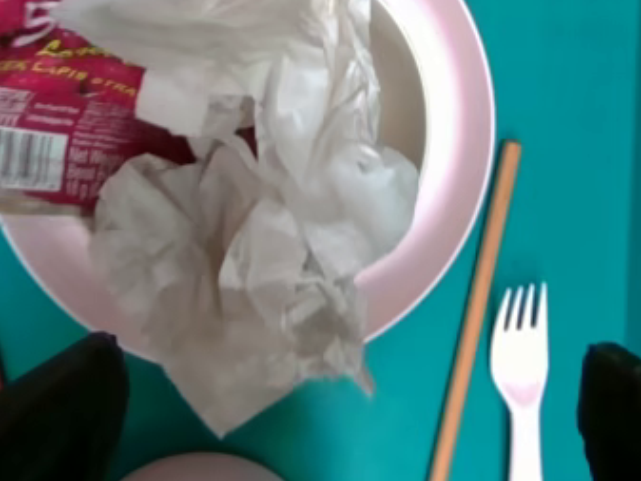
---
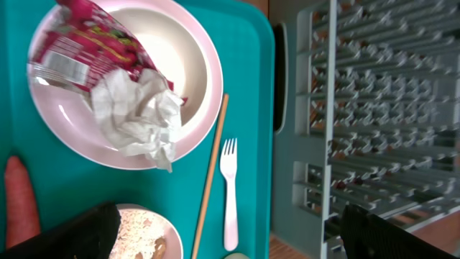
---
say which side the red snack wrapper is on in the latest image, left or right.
left
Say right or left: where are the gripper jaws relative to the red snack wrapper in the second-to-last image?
right
